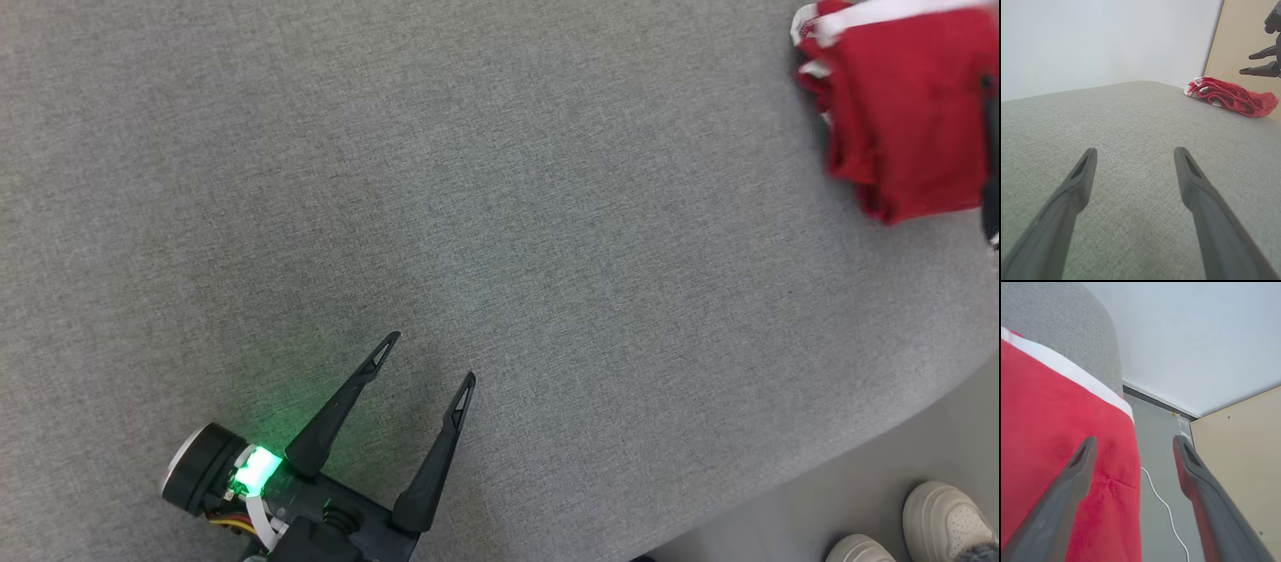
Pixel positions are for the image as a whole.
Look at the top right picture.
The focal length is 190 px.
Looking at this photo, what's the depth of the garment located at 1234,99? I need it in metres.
~0.373 m.
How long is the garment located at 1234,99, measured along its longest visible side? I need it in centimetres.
~18.8 cm.
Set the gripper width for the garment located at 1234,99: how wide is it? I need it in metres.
~0.055 m.
